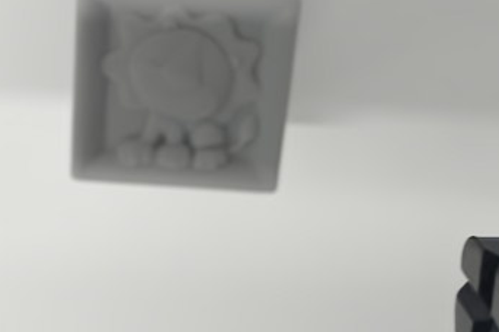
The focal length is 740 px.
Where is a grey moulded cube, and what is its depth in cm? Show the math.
Position in the image: (186, 34)
Endpoints: (76, 61), (289, 76)
Apparent size = sqrt((289 - 76)**2 + (76 - 61)**2) = 214 px
Physical size ~ 5.3 cm
Distance = focal length * physical size / apparent size = 740 * 5.3 / 214 = 18.3 cm
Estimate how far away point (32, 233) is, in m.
0.257
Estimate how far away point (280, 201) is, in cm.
25.3
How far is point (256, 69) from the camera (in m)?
0.184
